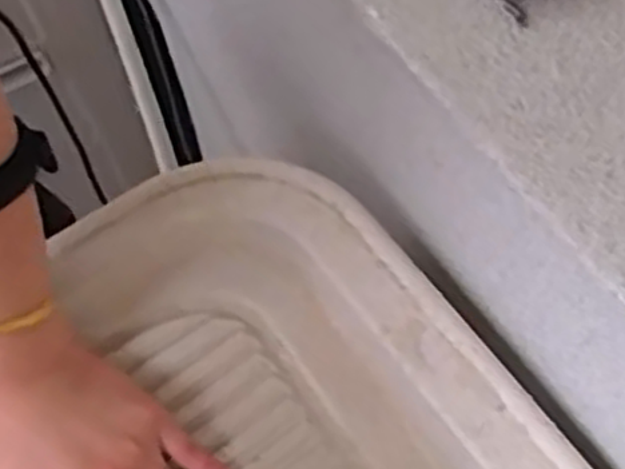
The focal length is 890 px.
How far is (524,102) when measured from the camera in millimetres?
402

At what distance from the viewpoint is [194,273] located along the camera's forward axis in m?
0.563

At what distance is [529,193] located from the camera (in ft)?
1.259

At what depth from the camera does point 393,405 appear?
0.545 meters

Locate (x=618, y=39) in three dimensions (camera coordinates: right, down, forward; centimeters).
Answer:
(14.9, -9.5, 40.9)

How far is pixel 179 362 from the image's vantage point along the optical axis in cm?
54.8

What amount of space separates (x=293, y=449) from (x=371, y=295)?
0.102 meters

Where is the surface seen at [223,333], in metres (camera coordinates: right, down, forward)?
(-0.051, 0.059, 0.557)

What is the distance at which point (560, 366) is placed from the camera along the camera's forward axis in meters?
0.463

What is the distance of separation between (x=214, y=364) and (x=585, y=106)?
0.274m

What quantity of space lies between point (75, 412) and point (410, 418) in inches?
7.38

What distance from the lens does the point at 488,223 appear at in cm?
44.0

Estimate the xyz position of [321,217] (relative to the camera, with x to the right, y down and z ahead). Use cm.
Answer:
(0.7, -1.1, 54.0)

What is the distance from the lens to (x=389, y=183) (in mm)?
554

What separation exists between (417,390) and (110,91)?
1.720ft

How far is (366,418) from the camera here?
1.787 feet
